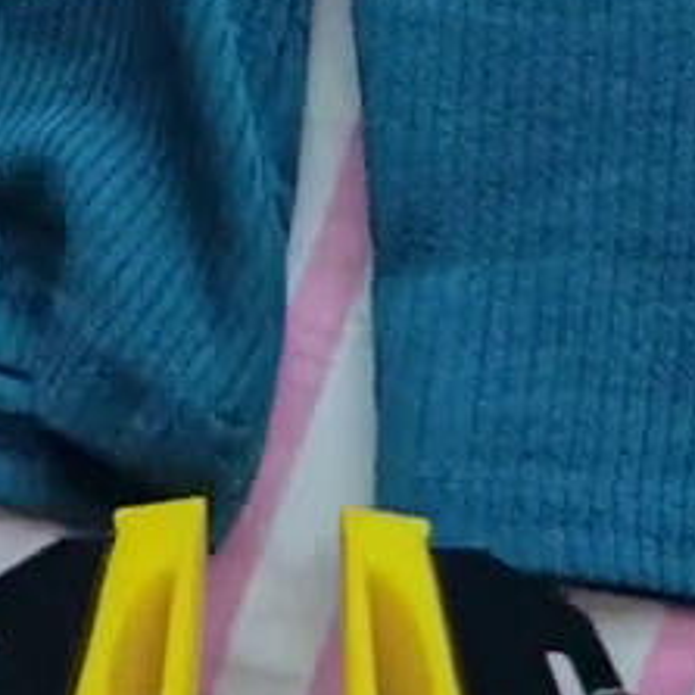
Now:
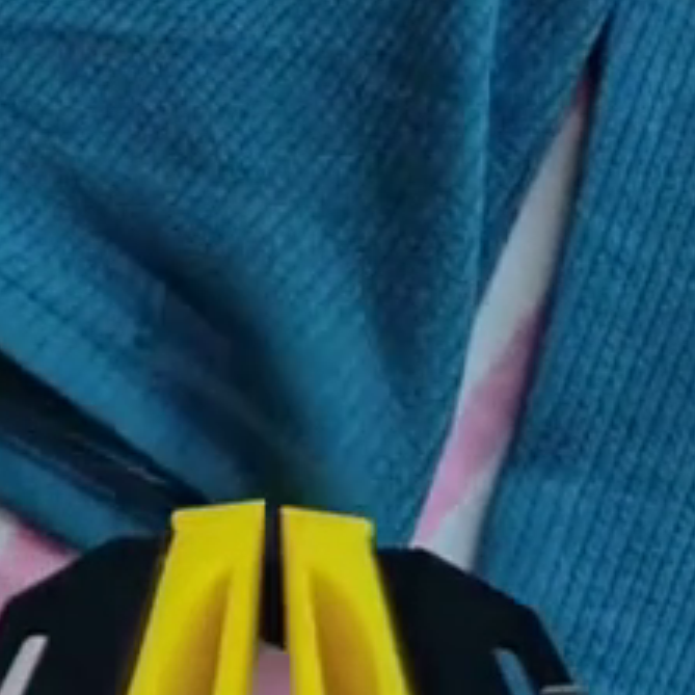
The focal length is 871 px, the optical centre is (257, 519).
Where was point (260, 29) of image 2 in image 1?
out of view
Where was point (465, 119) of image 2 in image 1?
out of view
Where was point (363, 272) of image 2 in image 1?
[158, 140]
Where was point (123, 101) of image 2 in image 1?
out of view
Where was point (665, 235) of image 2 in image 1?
out of view
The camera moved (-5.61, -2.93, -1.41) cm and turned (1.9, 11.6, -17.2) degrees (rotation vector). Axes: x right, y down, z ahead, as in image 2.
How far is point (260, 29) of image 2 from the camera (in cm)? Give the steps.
In image 1: out of view, so can't triangulate
Depth ≈ 18.8 cm
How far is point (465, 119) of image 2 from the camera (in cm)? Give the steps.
In image 1: out of view, so can't triangulate
Depth ≈ 18.3 cm
